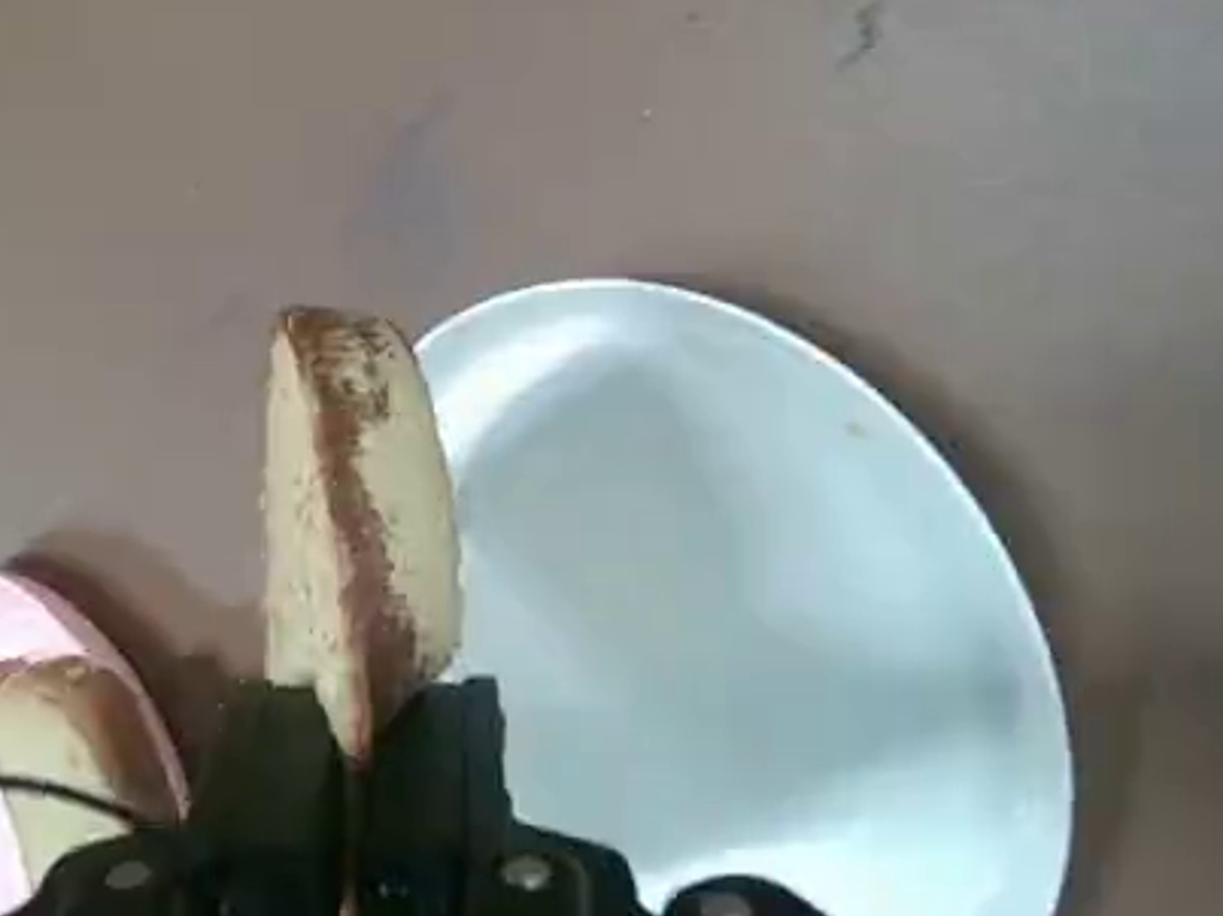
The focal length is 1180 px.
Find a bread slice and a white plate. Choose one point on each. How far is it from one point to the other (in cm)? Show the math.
Bread slice: pixel (362, 553), depth ≈ 13.5 cm
White plate: pixel (754, 623), depth ≈ 25.2 cm
Gap across the image ≈ 8.3 cm
Depth gap = 25.2 − 13.5 = 11.7 cm
Distance = √(gap across the image² + depth gap²) = √(8.3² + 11.7²) = 14.3 cm
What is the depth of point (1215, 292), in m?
0.194
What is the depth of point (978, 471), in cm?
22.2
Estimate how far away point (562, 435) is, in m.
0.276
